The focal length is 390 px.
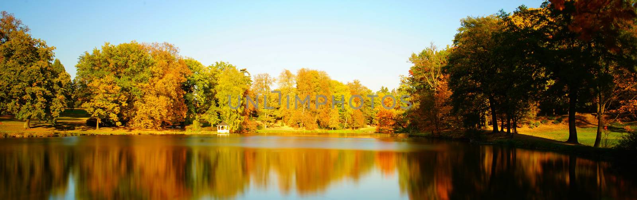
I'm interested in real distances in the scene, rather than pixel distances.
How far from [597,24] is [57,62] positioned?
277 feet

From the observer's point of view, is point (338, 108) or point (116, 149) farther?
point (338, 108)

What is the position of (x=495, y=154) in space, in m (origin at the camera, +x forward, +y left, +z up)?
(20.64, -9.45, -2.93)

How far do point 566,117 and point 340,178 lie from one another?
131 feet

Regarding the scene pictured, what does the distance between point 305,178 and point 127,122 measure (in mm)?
42765

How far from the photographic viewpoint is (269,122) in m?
71.9

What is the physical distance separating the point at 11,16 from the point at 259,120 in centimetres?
4241

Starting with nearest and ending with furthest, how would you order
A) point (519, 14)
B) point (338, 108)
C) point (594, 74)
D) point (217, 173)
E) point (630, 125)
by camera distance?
point (217, 173) → point (594, 74) → point (519, 14) → point (630, 125) → point (338, 108)

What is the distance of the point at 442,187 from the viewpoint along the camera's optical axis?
10.8 m

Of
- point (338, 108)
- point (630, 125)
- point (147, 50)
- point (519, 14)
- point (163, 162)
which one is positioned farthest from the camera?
point (338, 108)

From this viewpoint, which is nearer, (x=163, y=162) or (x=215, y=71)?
(x=163, y=162)

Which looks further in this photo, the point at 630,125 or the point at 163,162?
the point at 630,125

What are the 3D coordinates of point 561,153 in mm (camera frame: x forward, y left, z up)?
(21094, -13319, -2908)

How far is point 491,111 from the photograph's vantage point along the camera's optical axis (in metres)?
35.2

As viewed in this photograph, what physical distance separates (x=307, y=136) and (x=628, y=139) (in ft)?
106

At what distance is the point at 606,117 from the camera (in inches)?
1431

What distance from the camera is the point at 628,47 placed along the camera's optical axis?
60.0 feet

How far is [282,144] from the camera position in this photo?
28.9 m

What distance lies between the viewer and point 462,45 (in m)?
33.1

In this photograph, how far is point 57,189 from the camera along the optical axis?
33.5 feet

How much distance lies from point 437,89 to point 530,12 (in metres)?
17.4

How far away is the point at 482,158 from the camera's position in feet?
61.9

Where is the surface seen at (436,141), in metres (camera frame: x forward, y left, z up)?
(34.44, -10.51, -3.68)
